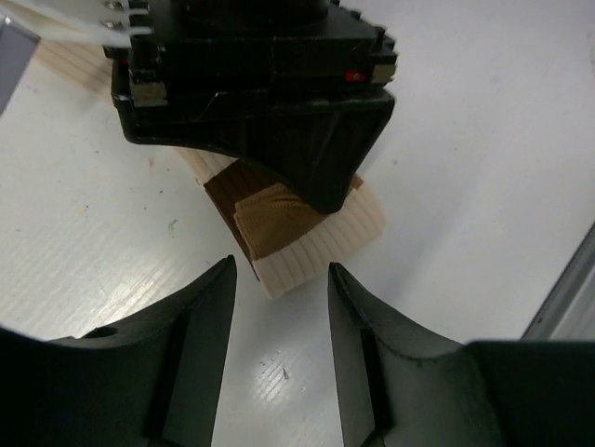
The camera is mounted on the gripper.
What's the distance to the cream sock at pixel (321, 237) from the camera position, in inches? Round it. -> roughly 8 in
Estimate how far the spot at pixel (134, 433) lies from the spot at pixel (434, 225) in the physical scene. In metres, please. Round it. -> roughly 0.21 m
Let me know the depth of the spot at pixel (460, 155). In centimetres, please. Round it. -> roughly 25 cm
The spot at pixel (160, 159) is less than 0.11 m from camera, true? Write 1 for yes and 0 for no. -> 0
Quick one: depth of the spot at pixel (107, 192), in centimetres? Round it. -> roughly 21 cm
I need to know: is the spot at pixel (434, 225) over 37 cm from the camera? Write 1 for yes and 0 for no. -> 0
